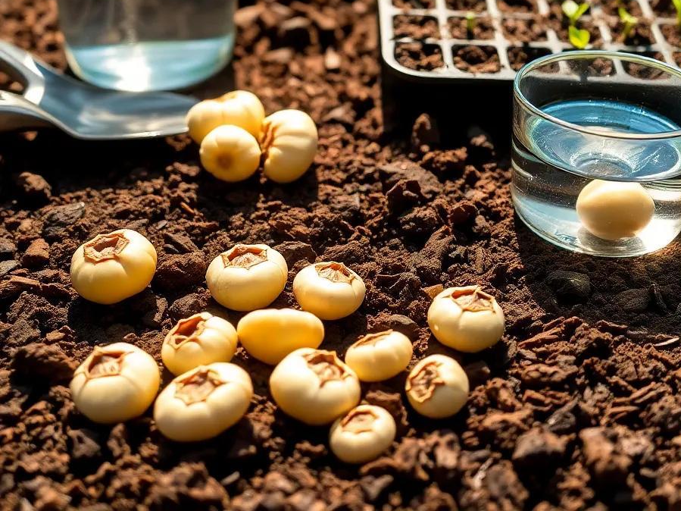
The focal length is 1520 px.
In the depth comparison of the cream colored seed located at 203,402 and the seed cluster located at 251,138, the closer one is the cream colored seed.
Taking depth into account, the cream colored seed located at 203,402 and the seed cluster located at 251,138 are 0.113 m apart.
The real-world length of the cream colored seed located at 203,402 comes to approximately 0.028 m.
